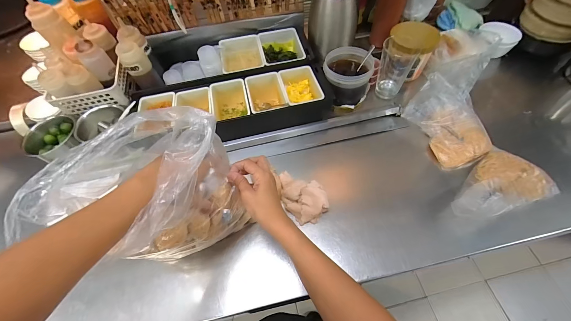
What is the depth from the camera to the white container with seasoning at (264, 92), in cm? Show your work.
Edges: (248, 96), (283, 89)
True size across the line of sight ≈ 9.3 cm
Apparent size = √((283 − 248)² + (96 − 89)²) = 36 px
Focal length ≈ 240 px
Distance from the camera = focal length × true size / apparent size = 240 × 9.3 / 36 = 62.0 cm
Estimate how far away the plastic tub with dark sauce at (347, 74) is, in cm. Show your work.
Edges: (349, 46), (349, 107)
True size across the line of sight ≈ 16.4 cm
Apparent size = 107 − 46 = 61 px
Distance from the camera = focal length × true size / apparent size = 240 × 16.4 / 61 = 64.5 cm
